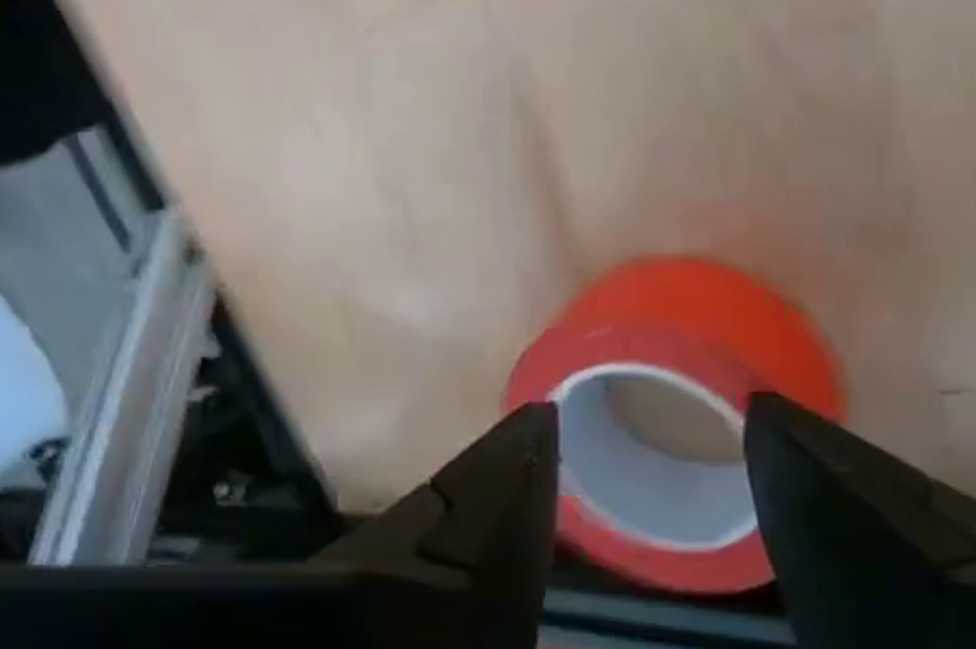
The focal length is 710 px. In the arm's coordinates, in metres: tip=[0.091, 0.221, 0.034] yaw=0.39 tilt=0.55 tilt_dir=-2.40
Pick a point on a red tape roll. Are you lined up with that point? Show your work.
Red tape roll: at (678, 427)
Going straight down, the gripper lands at: (668, 396)
Gap right in the image ≈ -0.006 m
Gap up in the image ≈ -0.027 m
Image right, in the arm's axes = (cos(yaw), sin(yaw)) = (cos(0.39), sin(0.39)) = (0.925, 0.380)
Image up, in the arm's axes = (-sin(yaw), cos(yaw)) = (-0.380, 0.925)
Move = gap right × image right + gap up × image up = -0.006 × (0.925, 0.380) + (-0.027) × (-0.380, 0.925) = (0.005, -0.027) m
New position = tip + move = (0.091, 0.221) + (0.005, -0.027) = (0.096, 0.194) m
Length of the move = √(0.005² + (-0.027)²) = 0.027 m
Lined up (within 0.02 m)? 0.027 ≥ 0.02, so no
